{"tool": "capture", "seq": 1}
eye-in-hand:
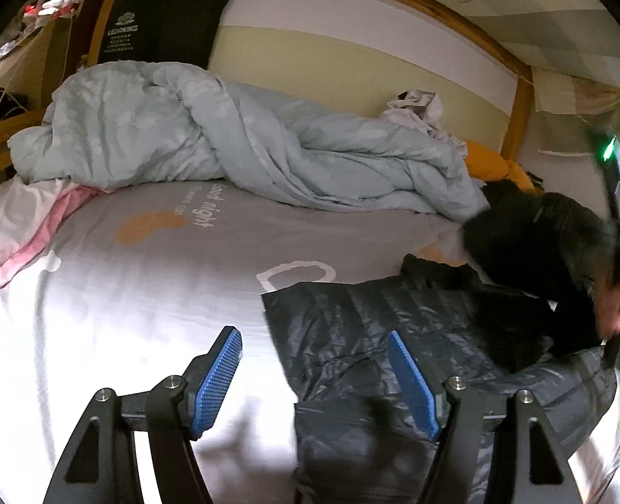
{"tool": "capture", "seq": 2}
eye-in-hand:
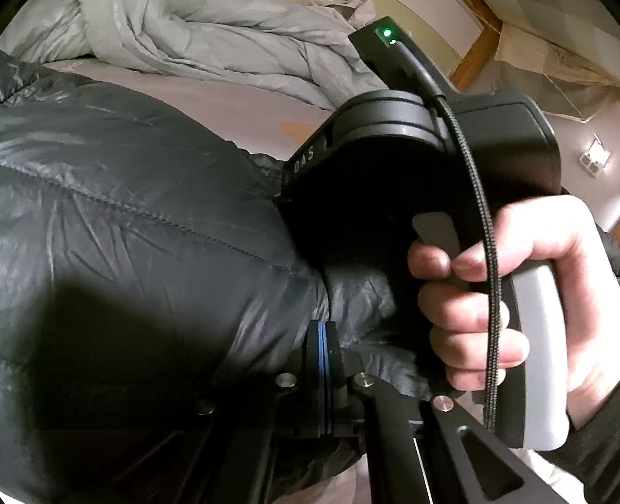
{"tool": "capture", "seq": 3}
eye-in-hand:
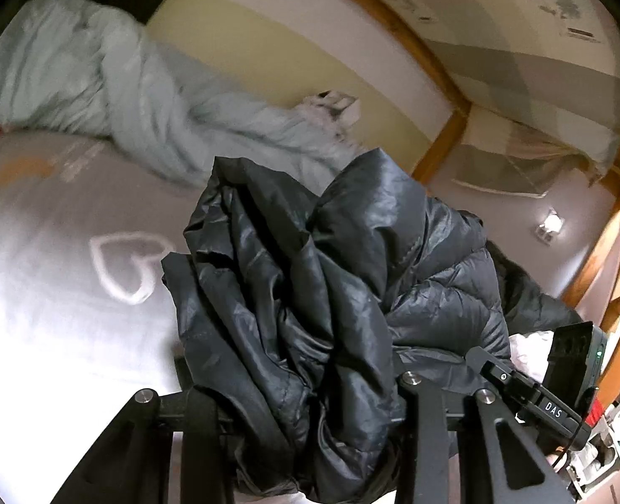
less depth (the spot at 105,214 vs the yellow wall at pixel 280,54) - the spot at 105,214
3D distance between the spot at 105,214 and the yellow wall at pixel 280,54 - 84.3 cm
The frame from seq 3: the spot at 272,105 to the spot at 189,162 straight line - 28.3 cm
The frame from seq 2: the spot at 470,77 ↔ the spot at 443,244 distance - 135.3 cm
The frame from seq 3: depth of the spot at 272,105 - 59.4 cm
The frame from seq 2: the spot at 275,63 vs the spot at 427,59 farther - the spot at 275,63
